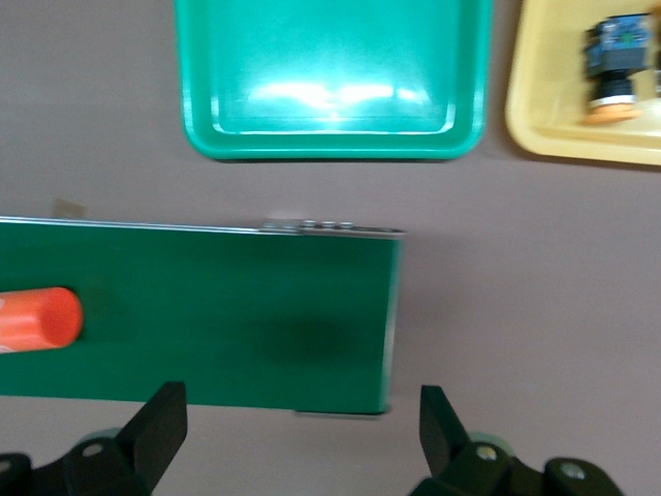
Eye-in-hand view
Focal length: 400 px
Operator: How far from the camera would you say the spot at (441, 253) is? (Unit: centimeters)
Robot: approximately 37.8 centimeters
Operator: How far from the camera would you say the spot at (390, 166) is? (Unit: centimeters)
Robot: approximately 36.3 centimeters
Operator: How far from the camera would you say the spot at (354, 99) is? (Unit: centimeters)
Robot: approximately 35.1 centimeters
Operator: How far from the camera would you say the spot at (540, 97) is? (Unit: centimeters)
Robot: approximately 34.8 centimeters
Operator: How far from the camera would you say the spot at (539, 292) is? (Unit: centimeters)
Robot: approximately 38.5 centimeters
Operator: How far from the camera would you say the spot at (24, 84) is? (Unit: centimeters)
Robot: approximately 35.1 centimeters
